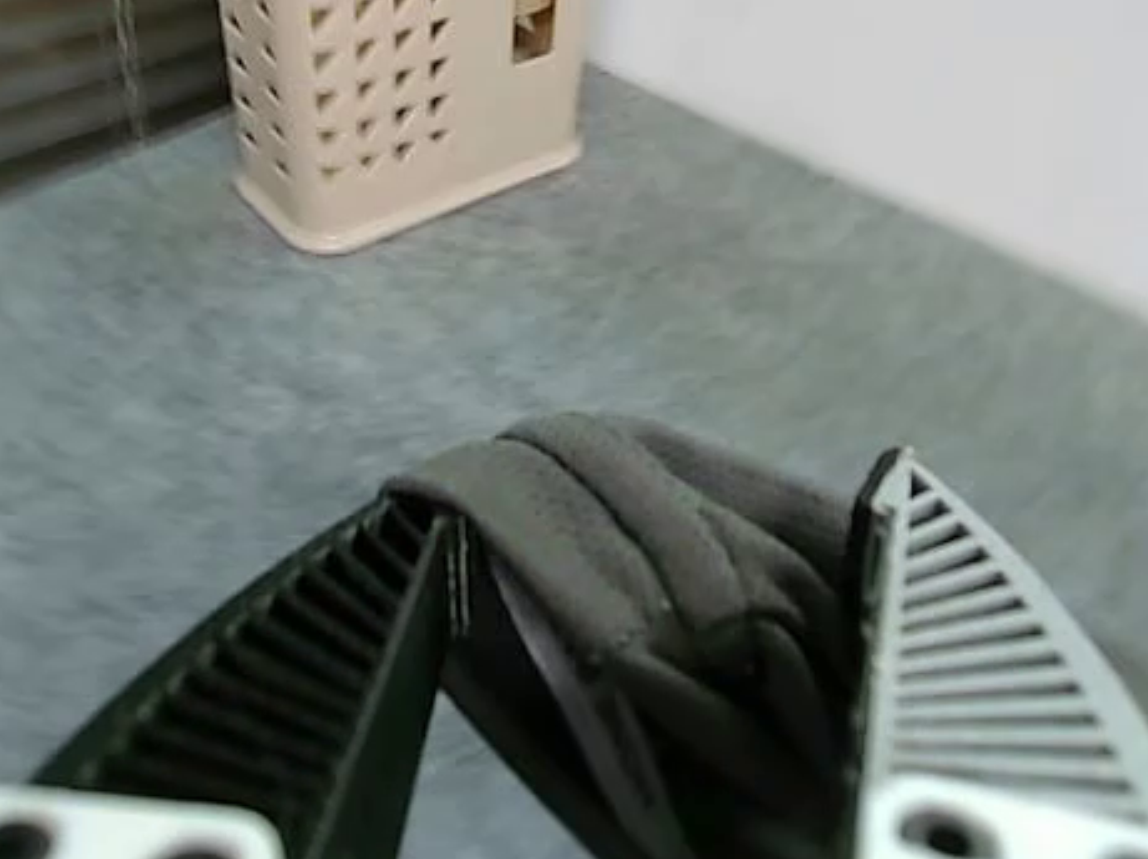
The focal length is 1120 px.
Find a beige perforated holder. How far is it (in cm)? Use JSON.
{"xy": [402, 21], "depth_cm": 39.5}
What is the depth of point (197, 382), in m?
0.372
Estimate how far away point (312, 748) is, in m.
0.088
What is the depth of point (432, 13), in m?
0.401
